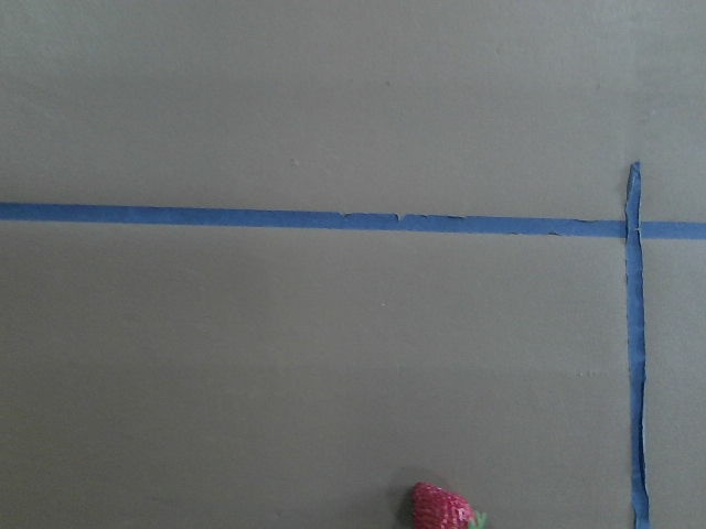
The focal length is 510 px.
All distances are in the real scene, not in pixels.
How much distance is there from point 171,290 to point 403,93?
6.82 inches

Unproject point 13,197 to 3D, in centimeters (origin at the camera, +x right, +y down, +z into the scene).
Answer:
(-19.0, -3.9, 28.5)

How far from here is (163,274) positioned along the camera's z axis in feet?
0.93

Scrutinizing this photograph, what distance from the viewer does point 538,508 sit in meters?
0.28

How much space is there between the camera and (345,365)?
283 millimetres

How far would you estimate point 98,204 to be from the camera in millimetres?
286

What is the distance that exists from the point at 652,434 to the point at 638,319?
0.06 metres

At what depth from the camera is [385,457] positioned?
0.28 m

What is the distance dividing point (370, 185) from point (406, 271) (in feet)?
0.17

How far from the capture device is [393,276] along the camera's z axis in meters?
0.29

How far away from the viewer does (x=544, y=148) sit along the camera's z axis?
29.8 cm

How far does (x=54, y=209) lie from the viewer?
28.5 centimetres

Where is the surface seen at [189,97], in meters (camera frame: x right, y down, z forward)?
(-0.094, -0.098, 0.294)

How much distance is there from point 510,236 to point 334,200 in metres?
0.10

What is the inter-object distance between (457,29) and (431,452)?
0.801ft

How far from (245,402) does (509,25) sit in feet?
0.87

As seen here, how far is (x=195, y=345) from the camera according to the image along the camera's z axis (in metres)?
0.28

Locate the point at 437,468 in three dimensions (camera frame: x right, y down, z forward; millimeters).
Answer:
(45, 110, 279)
